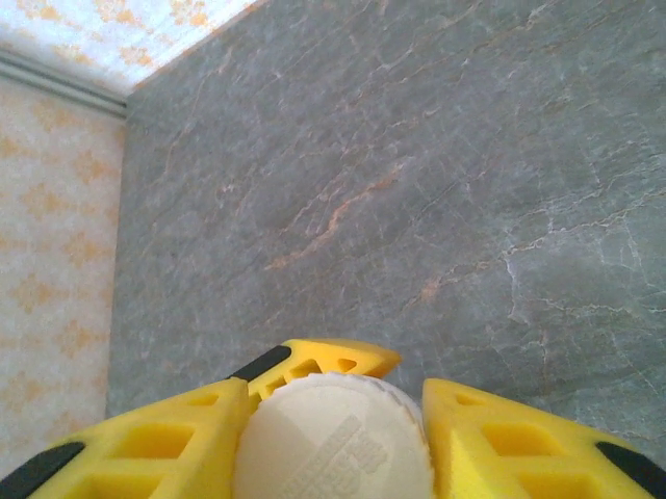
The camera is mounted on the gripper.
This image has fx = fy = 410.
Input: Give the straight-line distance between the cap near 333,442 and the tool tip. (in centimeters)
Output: 1.6 centimeters
